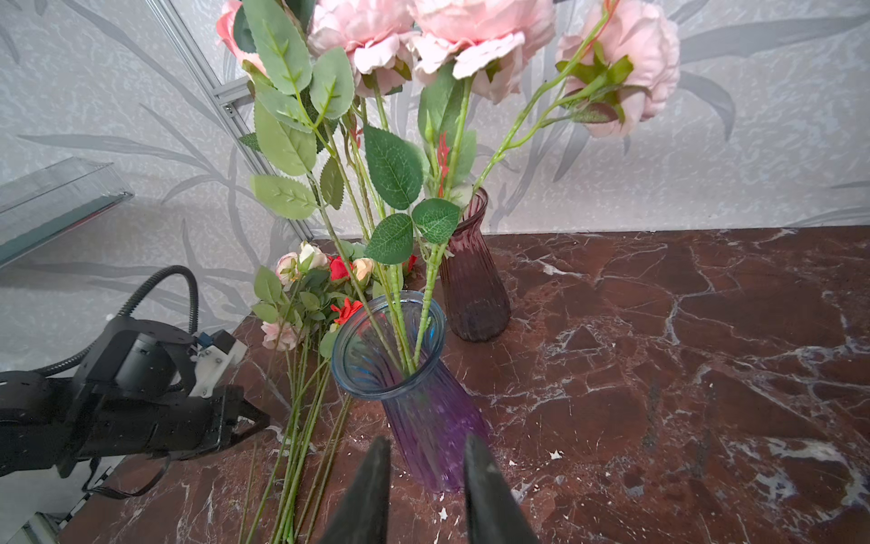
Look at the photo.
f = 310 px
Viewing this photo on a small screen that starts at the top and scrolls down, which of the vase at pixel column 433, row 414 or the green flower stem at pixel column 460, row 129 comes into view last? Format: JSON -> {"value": "the vase"}
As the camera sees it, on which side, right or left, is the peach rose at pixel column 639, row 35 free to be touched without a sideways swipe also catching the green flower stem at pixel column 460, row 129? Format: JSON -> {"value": "right"}
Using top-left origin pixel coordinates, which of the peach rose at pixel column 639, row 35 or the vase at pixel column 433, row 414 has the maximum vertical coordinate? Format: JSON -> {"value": "the vase"}
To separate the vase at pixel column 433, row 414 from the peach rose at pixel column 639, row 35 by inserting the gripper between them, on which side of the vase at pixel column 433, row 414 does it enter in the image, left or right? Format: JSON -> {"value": "right"}
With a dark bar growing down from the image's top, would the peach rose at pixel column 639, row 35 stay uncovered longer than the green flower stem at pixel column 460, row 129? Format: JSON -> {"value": "no"}
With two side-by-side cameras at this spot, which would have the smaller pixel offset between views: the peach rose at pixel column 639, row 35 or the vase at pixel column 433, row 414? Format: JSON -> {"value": "the vase"}
